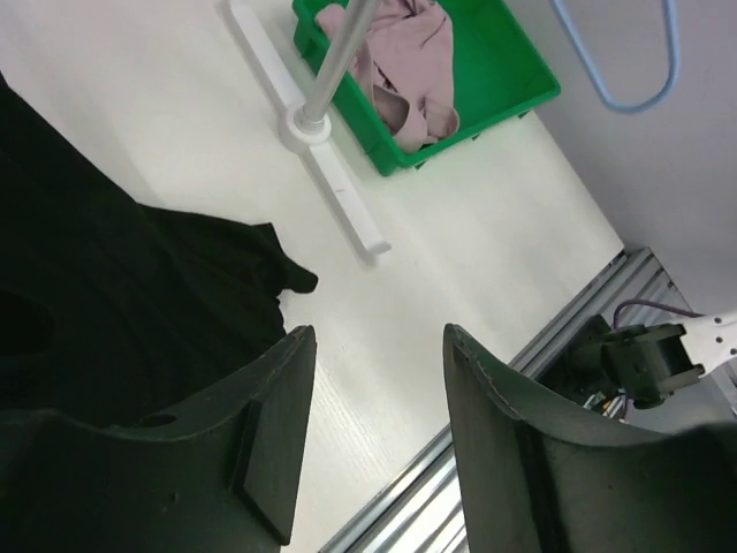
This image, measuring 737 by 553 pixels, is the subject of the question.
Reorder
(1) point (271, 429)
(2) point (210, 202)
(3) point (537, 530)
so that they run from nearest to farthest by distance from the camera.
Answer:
(3) point (537, 530) → (1) point (271, 429) → (2) point (210, 202)

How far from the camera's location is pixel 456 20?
74.4 cm

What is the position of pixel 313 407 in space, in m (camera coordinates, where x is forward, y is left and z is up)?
(0.454, 0.061, -0.131)

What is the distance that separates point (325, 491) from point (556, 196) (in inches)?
22.02

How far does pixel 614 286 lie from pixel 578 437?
746mm

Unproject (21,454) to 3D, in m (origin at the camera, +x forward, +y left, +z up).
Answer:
(0.034, 0.027, -0.013)

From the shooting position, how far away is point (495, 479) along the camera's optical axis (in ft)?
0.269

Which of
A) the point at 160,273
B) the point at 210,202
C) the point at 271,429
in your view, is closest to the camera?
the point at 271,429

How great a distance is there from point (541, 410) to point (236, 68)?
1.855ft

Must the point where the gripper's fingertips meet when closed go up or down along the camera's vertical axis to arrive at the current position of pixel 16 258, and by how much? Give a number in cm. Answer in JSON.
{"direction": "up", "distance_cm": 3.2}

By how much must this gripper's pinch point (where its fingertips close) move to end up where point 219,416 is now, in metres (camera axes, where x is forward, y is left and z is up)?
(-0.074, 0.027, -0.004)

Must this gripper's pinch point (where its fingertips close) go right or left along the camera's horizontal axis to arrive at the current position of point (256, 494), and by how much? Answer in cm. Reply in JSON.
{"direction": "left", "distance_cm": 2.2}

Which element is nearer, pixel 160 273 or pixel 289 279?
pixel 160 273

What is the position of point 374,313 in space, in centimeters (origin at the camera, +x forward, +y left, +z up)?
(51.5, 0.0, -4.2)

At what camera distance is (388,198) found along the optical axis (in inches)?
22.55

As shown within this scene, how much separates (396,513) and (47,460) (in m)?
0.481

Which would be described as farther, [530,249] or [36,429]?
[530,249]

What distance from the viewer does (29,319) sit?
30.4cm

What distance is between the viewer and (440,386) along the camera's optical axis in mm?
524

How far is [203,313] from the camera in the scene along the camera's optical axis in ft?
1.204

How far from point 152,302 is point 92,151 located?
7.57 inches

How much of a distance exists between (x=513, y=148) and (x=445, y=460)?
0.479 meters

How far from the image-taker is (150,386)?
346 mm

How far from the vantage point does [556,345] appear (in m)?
0.614

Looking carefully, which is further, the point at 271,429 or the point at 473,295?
the point at 473,295

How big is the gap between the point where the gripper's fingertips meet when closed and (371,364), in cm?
35.4

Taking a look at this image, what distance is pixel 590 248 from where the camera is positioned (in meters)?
0.719
